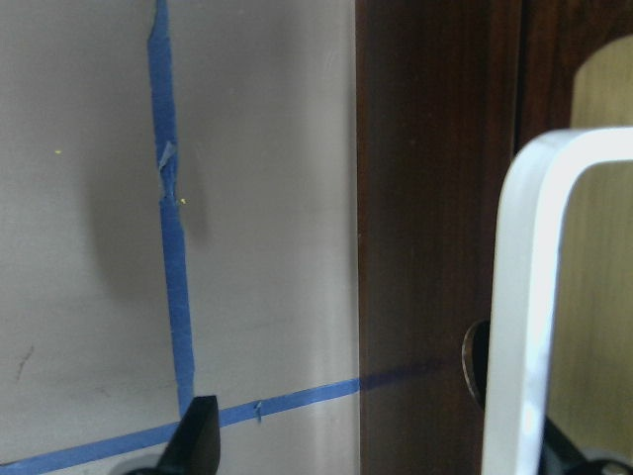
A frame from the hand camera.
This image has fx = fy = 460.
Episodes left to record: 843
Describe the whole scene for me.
A close-up view shows a pale grey surface marked with strips of tape, next to a dark brown wooden panel. A white, curved, handle-like piece stands in the foreground on the right, with a tan surface behind it. Dark parts, probably from the gripper, show along the bottom edge.
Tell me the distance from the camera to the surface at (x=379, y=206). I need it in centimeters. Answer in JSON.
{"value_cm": 23.6}
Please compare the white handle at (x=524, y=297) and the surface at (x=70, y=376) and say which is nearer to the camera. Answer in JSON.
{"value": "white handle at (x=524, y=297)"}
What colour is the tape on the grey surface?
Blue
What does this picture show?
It shows a close-up of a white curved piece in front of dark brown wood, beside a grey surface with lines of tape on it.
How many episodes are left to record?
843 episodes
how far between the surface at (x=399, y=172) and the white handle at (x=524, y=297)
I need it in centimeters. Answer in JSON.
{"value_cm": 11.7}
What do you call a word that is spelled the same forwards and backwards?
A word that reads the same in both directions is called a palindrome.
